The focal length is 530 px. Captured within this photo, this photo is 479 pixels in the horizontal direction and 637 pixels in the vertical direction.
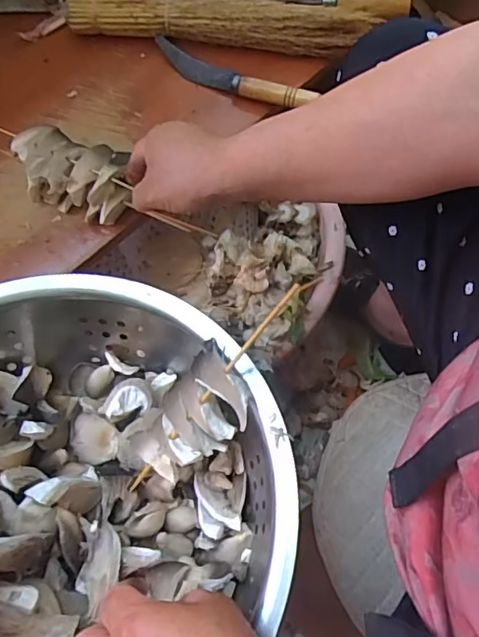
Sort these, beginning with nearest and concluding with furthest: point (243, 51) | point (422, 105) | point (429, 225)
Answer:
point (422, 105)
point (429, 225)
point (243, 51)

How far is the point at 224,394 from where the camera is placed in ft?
1.31

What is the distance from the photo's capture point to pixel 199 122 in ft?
2.02

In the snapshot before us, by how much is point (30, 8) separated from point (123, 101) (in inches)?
6.98

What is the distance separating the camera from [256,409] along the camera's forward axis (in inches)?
15.91

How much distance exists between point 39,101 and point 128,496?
452 millimetres

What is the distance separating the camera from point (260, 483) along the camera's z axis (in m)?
0.42

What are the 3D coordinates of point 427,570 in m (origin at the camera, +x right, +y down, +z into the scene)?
(0.110, 0.147, 0.307)

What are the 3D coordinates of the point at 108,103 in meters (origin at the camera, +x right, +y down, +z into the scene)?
(-0.151, -0.250, 0.619)

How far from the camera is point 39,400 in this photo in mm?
488

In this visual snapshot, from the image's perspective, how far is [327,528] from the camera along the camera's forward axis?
50.6 centimetres

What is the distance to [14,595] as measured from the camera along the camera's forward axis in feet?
1.22

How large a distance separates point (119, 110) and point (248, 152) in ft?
1.00

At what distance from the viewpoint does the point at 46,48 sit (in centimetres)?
63.6

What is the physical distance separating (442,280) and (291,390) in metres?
0.38

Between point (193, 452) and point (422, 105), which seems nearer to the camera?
point (422, 105)

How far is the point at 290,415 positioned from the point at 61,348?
352mm

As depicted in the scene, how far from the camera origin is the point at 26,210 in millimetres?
574

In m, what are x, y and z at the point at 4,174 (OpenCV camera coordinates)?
(-0.253, -0.157, 0.587)

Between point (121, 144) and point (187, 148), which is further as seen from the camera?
point (121, 144)

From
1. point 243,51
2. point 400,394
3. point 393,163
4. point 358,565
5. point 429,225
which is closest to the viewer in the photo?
point 393,163

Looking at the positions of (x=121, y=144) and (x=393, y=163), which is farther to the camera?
(x=121, y=144)

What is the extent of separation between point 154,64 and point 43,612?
560mm
